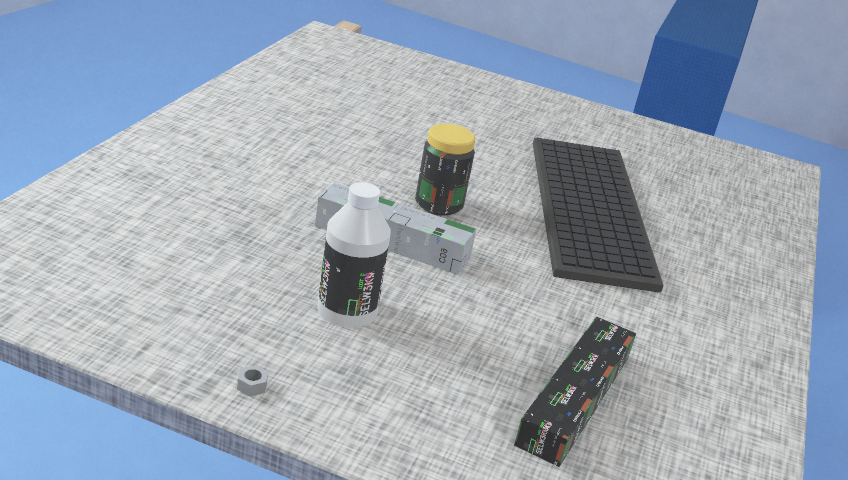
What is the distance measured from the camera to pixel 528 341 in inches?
41.31

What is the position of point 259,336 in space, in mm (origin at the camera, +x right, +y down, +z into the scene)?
(-163, 96, 985)

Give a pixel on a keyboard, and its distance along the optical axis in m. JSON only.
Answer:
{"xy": [593, 217], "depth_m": 1.272}

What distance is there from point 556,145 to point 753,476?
0.64 m

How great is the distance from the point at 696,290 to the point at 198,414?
24.37 inches

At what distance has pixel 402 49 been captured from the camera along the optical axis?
172.2 centimetres

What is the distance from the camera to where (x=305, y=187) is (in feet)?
4.12

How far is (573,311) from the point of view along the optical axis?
111.1 centimetres

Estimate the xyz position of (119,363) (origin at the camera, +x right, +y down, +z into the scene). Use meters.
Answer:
(-0.281, 0.114, 0.919)

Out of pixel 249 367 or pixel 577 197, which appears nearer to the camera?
pixel 249 367

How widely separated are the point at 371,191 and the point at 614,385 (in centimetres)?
31.5

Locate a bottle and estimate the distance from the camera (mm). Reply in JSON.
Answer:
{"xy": [354, 260], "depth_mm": 978}

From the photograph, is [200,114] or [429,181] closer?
[429,181]

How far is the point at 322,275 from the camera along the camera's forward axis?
101.3 cm

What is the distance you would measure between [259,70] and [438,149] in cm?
46.6

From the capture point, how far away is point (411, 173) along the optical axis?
1333 millimetres

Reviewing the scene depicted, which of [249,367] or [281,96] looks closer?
[249,367]

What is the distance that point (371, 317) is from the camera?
1.03 metres

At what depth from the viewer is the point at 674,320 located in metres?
1.13
